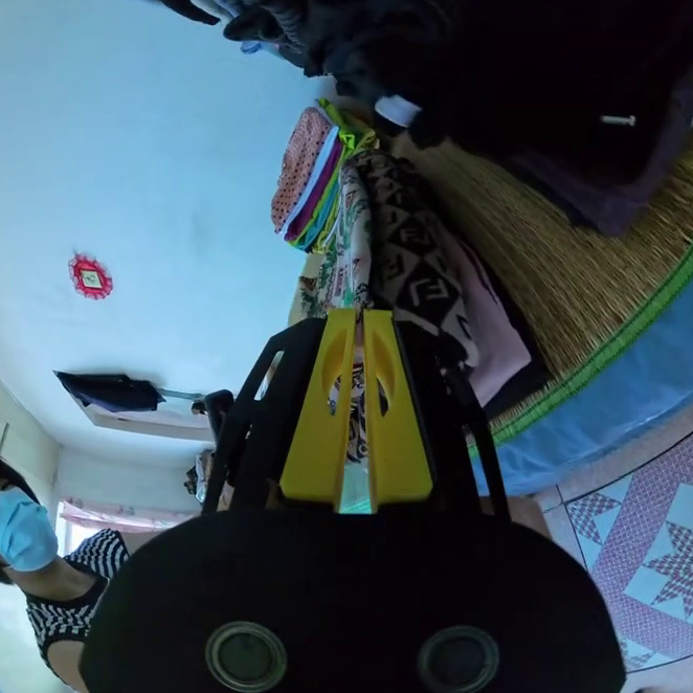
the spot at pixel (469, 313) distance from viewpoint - 372 millimeters.
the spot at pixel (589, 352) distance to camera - 279 millimeters.
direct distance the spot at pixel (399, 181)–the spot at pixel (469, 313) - 295 millimeters.
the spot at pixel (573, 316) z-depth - 300 millimeters.
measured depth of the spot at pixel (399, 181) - 487 millimeters.
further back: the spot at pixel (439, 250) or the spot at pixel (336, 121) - The spot at pixel (336, 121).
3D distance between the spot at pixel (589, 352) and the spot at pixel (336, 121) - 916 millimeters.
